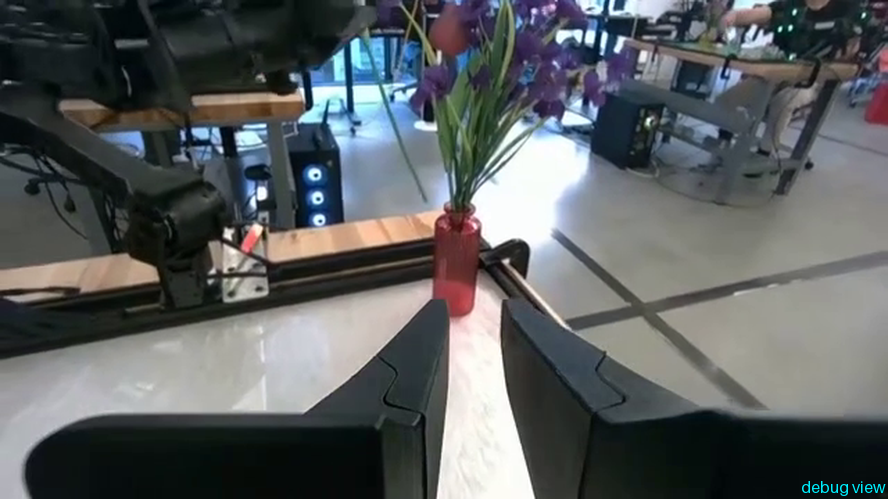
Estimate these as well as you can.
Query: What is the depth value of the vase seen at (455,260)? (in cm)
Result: I'd say 48.8 cm.
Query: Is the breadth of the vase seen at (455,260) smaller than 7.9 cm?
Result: Yes
